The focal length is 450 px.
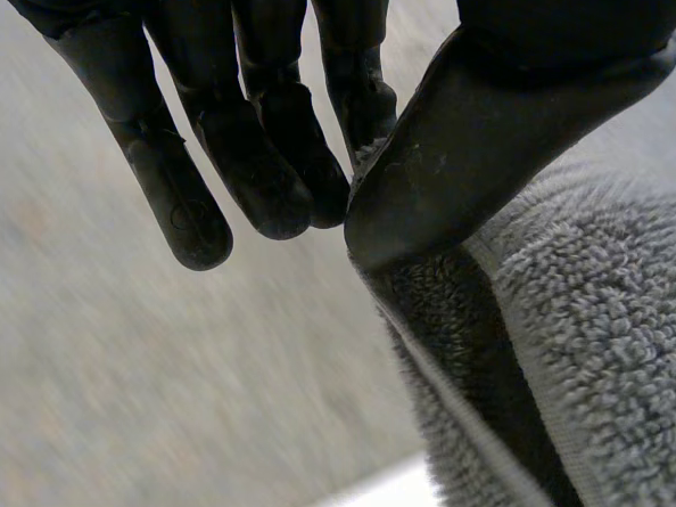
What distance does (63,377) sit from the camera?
1.482ft

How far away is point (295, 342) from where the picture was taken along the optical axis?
548 mm

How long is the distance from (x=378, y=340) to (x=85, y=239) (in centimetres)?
36.8

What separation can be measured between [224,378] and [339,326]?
15.5cm

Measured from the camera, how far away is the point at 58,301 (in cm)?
46.2

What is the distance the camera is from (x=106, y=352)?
47.0 centimetres

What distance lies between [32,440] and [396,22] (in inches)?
28.21

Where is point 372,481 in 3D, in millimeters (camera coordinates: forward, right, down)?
(554, 44, 286)

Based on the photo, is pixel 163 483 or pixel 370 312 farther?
pixel 370 312

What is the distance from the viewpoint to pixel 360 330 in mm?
582

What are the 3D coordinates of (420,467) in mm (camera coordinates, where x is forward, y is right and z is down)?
(580, 108, 281)

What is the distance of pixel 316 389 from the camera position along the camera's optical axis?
21.56 inches

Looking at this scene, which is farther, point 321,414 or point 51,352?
point 321,414

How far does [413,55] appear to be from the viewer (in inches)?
27.20

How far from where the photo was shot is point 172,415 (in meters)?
0.483

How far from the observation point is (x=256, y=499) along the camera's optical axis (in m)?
0.500

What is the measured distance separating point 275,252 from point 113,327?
0.661ft

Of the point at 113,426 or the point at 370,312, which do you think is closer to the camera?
the point at 113,426

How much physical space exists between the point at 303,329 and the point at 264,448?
144 mm

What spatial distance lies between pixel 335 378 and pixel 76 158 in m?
0.394

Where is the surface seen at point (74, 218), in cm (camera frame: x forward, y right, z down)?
(48.0, -28.6, -3.8)
